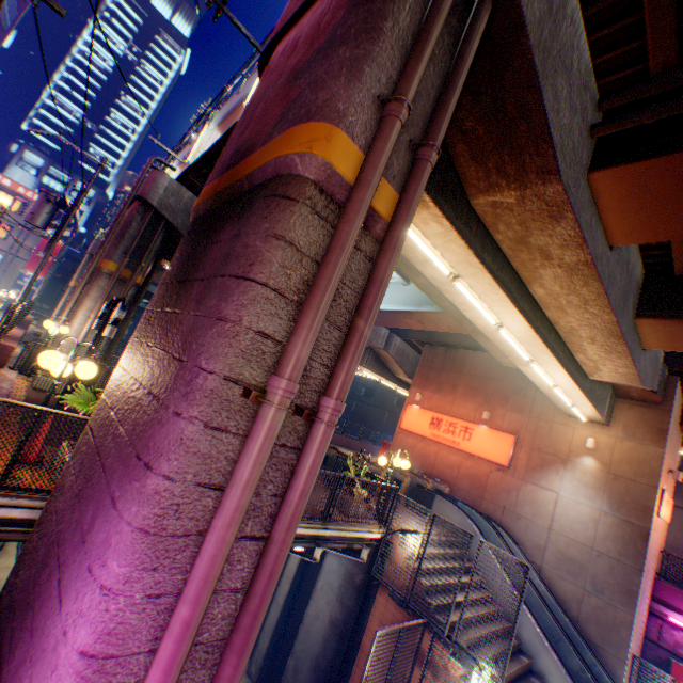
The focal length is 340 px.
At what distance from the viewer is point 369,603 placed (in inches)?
389

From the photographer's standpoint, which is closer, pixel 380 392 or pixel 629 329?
pixel 629 329

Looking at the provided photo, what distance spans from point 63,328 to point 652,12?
629 inches

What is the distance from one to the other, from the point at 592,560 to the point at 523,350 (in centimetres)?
1003

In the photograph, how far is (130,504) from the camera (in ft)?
8.12

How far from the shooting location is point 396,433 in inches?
851

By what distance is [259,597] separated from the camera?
2.59m

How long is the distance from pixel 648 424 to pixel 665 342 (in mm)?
6347

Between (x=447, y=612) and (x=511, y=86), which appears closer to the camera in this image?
(x=511, y=86)

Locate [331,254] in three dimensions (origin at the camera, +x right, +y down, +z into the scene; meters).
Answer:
(-0.08, -0.70, 2.76)

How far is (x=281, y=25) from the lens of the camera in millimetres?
5570

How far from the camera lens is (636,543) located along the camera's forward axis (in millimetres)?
12625

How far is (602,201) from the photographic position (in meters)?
5.93

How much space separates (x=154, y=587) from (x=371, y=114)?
4224 mm

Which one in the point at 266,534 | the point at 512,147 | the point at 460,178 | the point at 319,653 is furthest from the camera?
the point at 319,653

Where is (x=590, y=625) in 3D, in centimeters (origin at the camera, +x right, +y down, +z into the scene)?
(918, 1048, 1259)

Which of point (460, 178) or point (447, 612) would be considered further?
point (447, 612)

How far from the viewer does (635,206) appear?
579 centimetres

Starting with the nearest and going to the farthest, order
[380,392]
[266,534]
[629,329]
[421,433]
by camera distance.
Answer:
[266,534]
[629,329]
[421,433]
[380,392]

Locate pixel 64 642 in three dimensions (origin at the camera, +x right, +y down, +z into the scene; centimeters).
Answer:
(-187, 203, 230)

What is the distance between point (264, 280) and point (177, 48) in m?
92.7

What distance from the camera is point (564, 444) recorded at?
15.4m

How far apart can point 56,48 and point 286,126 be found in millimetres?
84750
